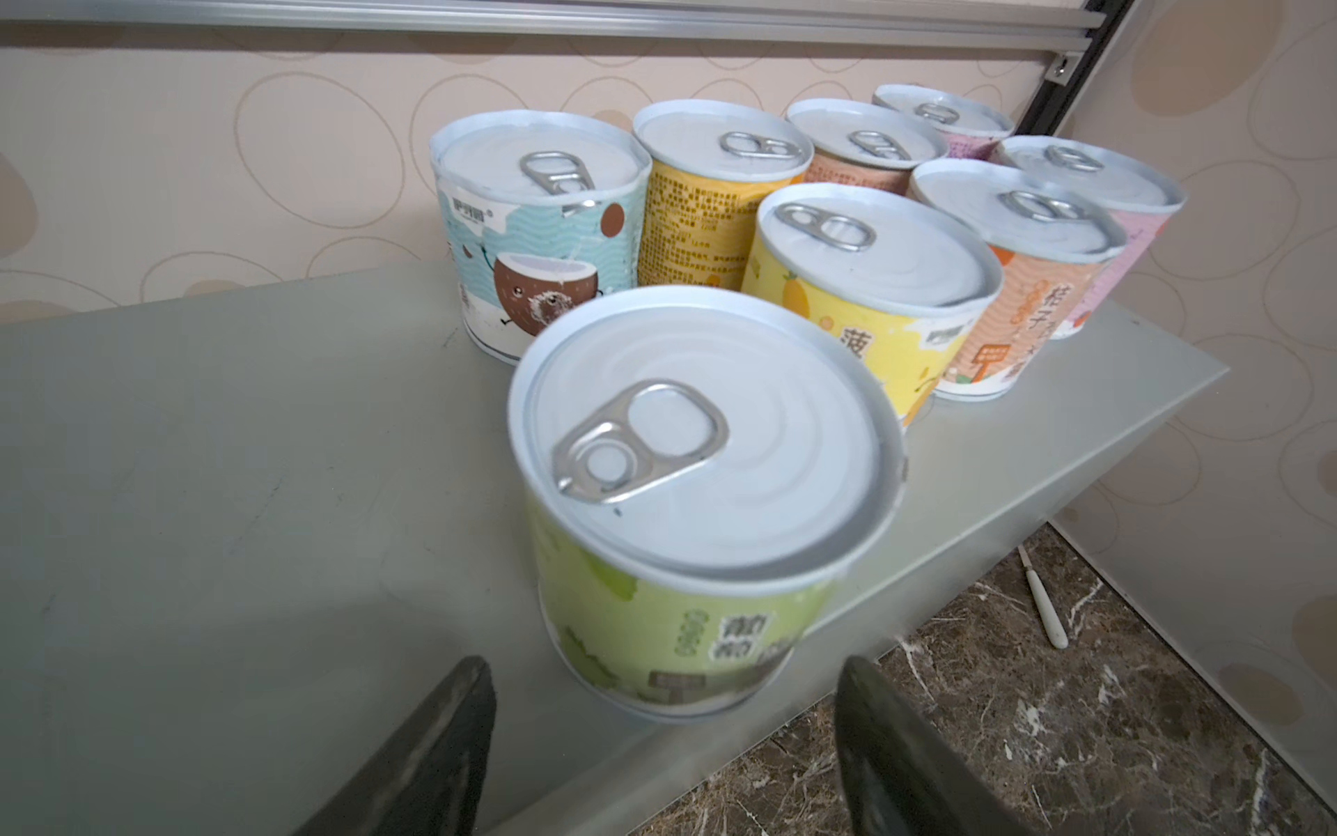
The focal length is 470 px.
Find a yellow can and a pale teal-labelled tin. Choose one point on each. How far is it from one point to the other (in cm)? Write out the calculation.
Yellow can: at (861, 259), depth ≈ 14.1 cm
Pale teal-labelled tin: at (540, 178), depth ≈ 14.9 cm
Difference across the image ≈ 10.2 cm
Depth difference = 14.9 − 14.1 = 0.8 cm
Straight-line distance = √(difference across the image² + depth difference²) = √(10.2² + 0.8²) = 10.2 cm
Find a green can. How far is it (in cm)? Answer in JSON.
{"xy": [707, 442], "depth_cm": 8.5}
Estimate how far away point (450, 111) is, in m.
0.365
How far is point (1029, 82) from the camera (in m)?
0.553
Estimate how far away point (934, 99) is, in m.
0.267
